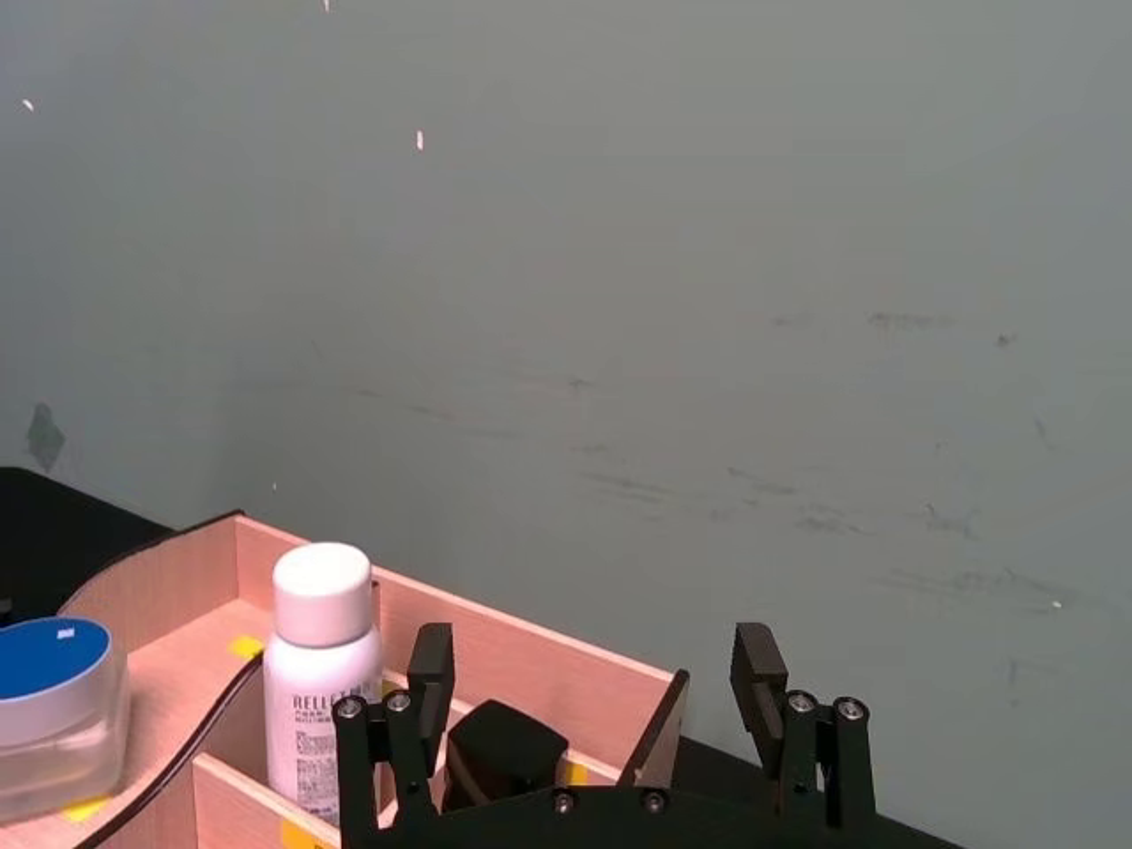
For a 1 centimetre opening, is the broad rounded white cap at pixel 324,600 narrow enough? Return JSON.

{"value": false}

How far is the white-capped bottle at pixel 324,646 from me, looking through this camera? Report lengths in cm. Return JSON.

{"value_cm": 25.4}

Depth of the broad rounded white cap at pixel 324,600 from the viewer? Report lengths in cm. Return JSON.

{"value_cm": 24.9}

